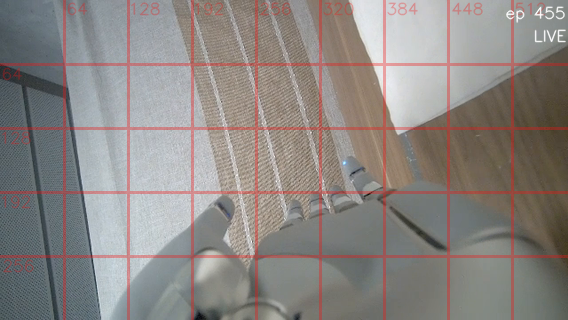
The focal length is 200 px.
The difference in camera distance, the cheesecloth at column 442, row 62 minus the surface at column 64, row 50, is -53 cm.
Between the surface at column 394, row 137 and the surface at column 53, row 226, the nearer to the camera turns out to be the surface at column 394, row 137.
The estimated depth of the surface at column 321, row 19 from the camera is 45 cm.
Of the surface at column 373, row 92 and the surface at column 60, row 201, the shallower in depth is the surface at column 373, row 92.
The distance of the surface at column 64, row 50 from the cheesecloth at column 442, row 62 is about 105 cm.
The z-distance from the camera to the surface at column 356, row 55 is 30 cm.
